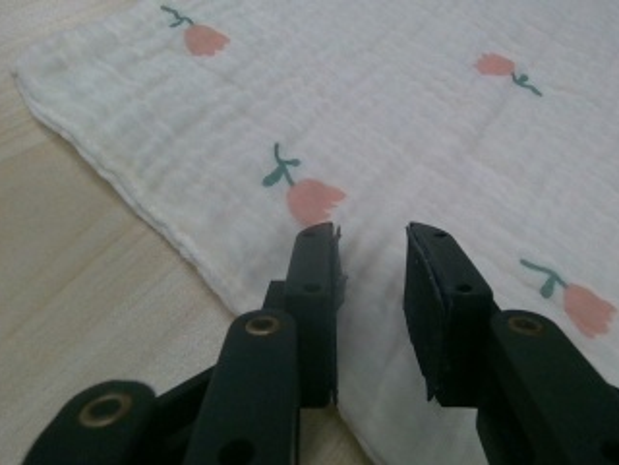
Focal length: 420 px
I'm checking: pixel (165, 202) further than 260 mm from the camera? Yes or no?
no

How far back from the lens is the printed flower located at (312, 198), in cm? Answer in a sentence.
The printed flower located at (312, 198) appears at a camera distance of 11.9 cm.

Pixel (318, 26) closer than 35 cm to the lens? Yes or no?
yes

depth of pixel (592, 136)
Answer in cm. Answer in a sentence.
The distance from the camera to pixel (592, 136) is 15.2 cm.

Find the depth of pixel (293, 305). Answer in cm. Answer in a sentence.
The camera sees pixel (293, 305) at a depth of 7.2 cm.

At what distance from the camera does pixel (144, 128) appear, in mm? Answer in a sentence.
In camera coordinates, pixel (144, 128) has a depth of 137 mm.

